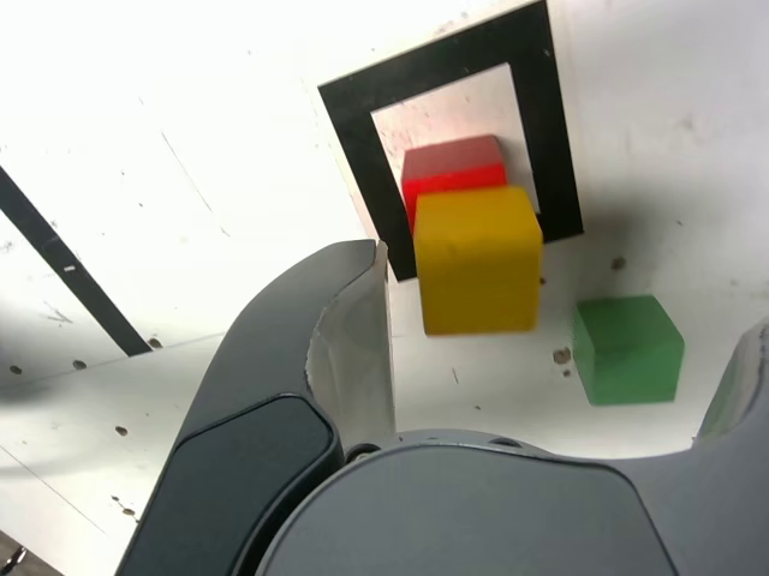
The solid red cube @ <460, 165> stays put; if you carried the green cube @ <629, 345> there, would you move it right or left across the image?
left
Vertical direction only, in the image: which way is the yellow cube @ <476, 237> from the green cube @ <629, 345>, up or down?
up
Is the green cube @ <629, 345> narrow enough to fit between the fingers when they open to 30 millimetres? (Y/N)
N
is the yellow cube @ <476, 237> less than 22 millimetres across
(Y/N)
N
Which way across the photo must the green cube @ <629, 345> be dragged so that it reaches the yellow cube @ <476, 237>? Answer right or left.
left
